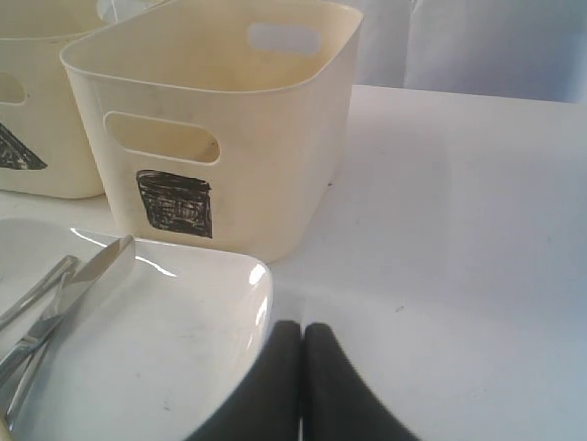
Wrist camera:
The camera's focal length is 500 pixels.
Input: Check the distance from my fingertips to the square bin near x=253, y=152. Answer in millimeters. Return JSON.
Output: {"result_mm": 212}
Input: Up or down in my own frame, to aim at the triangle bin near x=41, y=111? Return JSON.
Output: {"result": "up"}
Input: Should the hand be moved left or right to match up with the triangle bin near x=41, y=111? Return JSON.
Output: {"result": "left"}
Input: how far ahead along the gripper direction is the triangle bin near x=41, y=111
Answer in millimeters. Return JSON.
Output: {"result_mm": 287}
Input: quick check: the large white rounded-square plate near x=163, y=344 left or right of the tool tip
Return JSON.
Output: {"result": "left"}
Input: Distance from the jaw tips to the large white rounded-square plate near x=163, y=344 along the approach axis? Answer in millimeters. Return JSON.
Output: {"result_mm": 173}
